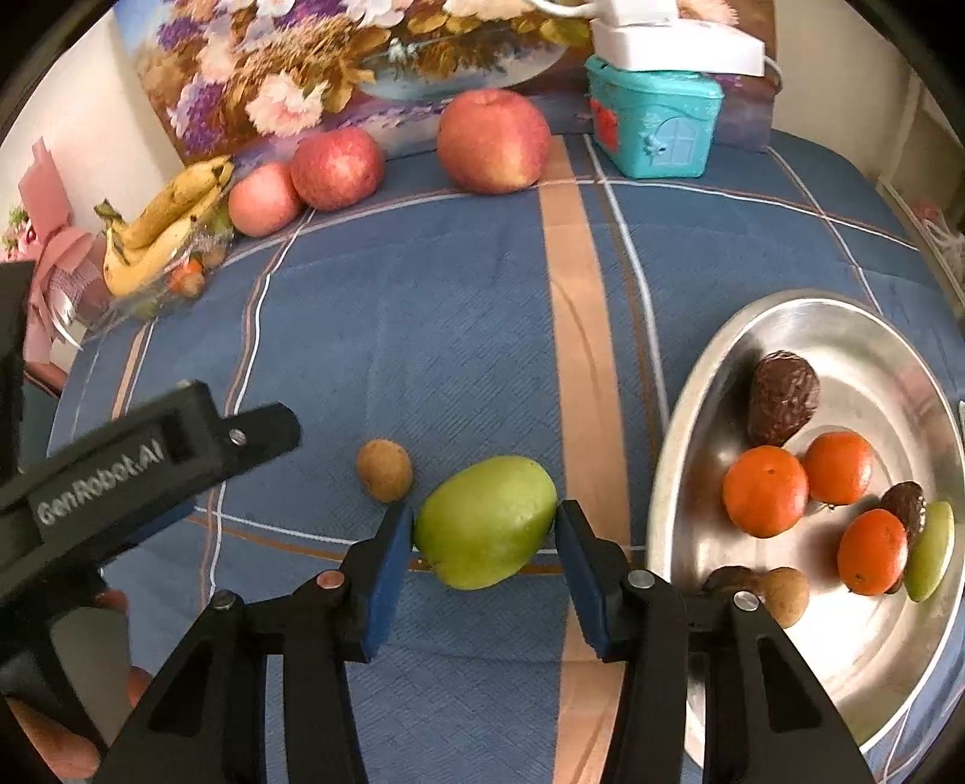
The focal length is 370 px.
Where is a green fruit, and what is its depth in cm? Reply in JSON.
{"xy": [487, 518], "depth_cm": 10.5}
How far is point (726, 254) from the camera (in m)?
0.16
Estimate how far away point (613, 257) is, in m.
0.17
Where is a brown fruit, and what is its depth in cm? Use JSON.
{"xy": [383, 467], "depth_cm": 14.3}
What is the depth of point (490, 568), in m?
0.11
